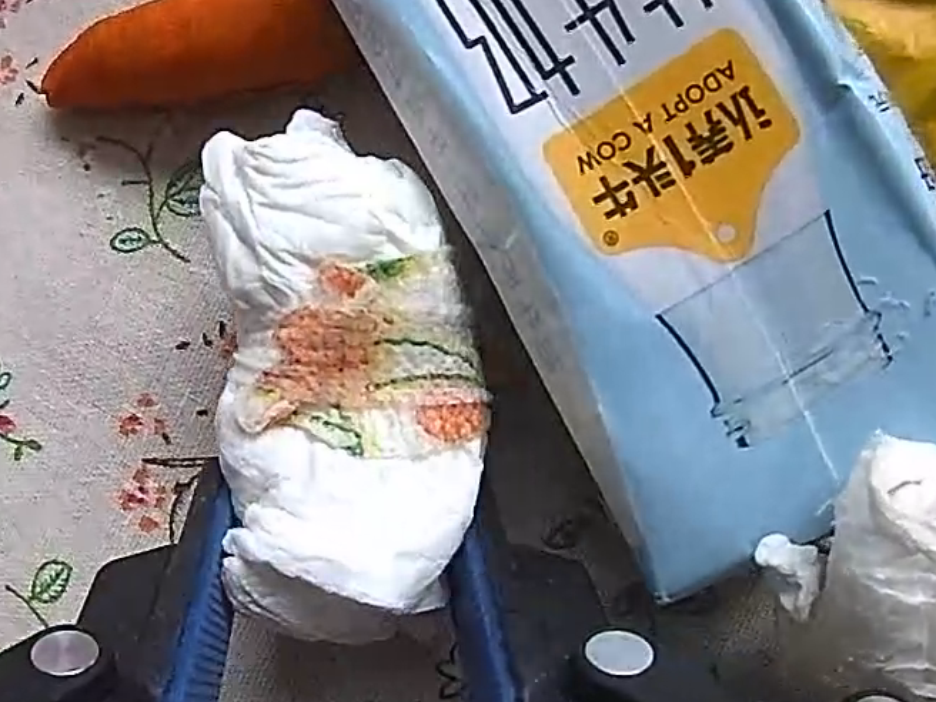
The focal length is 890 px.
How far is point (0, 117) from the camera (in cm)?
18.0
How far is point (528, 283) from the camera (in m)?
0.102
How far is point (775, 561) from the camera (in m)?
0.082
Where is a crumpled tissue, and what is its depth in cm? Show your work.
Position in the image: (338, 397)
Edges: (226, 381), (481, 369)
Size in the image = √((481 - 226)² + (381 - 369)²) = 255 px
Real size ≈ 3.2 cm
Distance = focal length × real size / size in the image = 890 × 3.2 / 255 = 11.2 cm
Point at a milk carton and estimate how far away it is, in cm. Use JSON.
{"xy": [648, 139], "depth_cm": 9.5}
